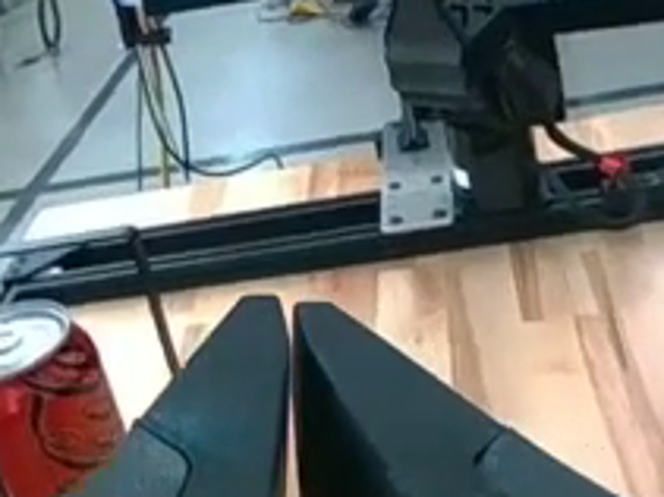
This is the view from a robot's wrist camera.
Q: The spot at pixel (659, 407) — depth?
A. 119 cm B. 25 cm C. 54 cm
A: C
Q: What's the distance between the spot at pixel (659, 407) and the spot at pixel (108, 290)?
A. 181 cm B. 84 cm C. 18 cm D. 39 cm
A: D
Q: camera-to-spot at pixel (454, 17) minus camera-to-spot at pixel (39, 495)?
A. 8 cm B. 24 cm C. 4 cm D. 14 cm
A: B
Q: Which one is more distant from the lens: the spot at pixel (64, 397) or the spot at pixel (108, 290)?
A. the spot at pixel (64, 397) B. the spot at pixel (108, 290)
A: B
